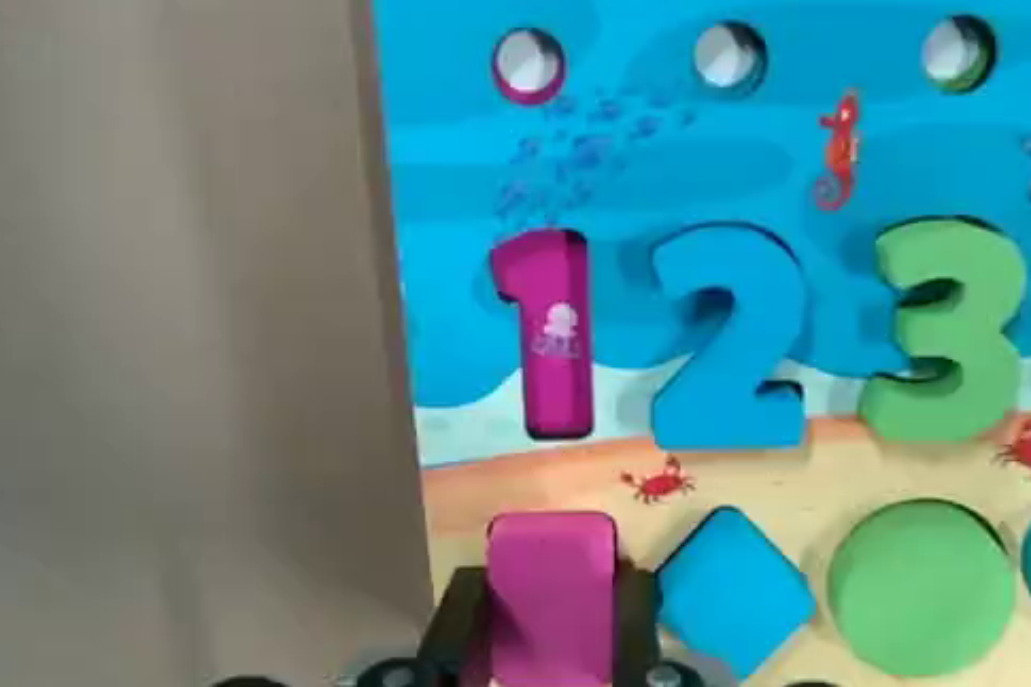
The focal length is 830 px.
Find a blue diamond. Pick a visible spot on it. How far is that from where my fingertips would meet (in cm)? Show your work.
Where the fingertips would meet: at (555, 613), depth ≈ 15.6 cm
Blue diamond: at (738, 585), depth ≈ 16.3 cm
Ahead = object depth − fingertip depth = 16.3 − 15.6 = 0.7 cm
Right of the fingertips ≈ 3.6 cm
Down from the fingertips ≈ -0.3 cm
Straight-line distance = √(ahead² + right² + down²) = √(0.7² + 3.6² + (-0.3)²) = 3.7 cm
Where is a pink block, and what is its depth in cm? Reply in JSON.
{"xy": [549, 598], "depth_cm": 14.5}
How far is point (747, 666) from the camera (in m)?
0.17
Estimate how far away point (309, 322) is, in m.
0.16
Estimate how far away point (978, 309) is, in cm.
14.9
